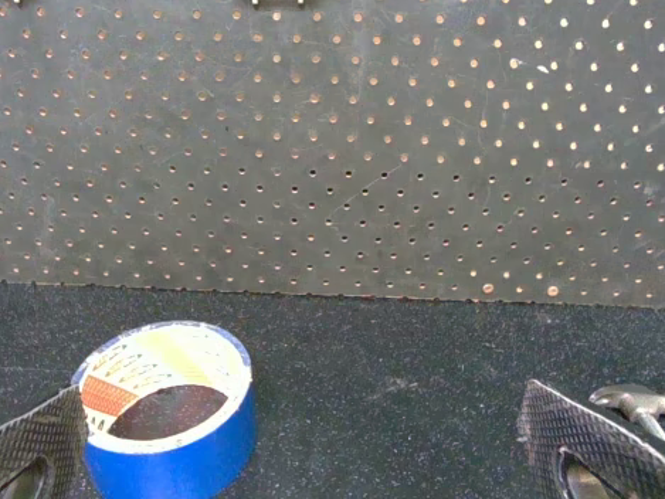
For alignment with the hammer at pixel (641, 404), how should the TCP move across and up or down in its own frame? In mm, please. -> right 201, then down 141
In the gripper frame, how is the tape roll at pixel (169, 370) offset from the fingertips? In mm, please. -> left 87, then down 131, then forward 144
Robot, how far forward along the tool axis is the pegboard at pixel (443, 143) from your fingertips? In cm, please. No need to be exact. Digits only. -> 25
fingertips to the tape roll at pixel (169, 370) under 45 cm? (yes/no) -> yes
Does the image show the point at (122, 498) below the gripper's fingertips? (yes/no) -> yes
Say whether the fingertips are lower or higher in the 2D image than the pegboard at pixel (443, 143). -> lower
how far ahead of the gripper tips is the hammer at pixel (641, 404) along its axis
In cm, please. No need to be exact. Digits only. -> 13
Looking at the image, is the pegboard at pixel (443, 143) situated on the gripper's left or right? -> right
